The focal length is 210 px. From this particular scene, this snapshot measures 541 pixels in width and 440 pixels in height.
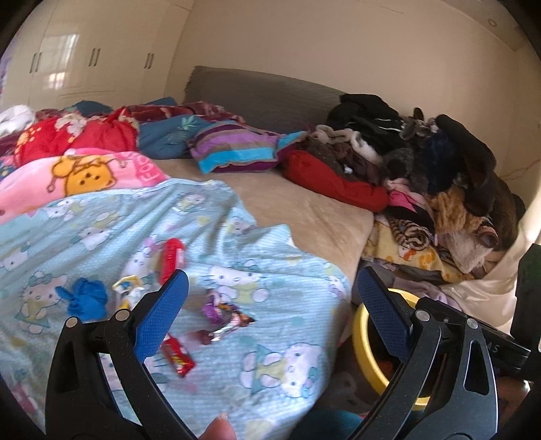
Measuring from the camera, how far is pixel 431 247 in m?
0.76

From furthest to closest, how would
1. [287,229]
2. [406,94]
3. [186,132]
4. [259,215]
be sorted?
[406,94] > [186,132] > [259,215] > [287,229]

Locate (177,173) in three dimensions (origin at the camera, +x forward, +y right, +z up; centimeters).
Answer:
(68.1, -33.1, 15.0)

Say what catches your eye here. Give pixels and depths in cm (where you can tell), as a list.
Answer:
- purple foil wrapper (223, 315): 25.3 cm
- yellow-white wrapper (127, 284): 22.5 cm
- grey headboard (264, 95): 153.9 cm
- light blue Hello Kitty blanket (101, 230): 30.9 cm
- small red packet (178, 359): 17.8 cm
- blue crumpled wad (85, 300)

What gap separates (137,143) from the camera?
60.7 cm

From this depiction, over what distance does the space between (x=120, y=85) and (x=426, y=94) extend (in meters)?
3.25

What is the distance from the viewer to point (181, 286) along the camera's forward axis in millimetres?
98

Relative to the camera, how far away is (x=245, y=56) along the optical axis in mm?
1710

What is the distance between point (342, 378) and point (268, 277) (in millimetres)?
238

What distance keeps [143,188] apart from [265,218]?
345 mm

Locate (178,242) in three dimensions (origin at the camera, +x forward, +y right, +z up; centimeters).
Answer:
(33.8, -16.0, -4.8)

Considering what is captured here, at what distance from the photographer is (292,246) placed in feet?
1.47

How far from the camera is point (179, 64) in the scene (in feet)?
6.87

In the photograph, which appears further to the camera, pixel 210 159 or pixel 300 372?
pixel 210 159

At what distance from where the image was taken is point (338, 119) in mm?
1046

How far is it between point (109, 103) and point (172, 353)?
2875 millimetres

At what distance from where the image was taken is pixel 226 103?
1675 mm

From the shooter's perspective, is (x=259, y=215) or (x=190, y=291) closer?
(x=190, y=291)
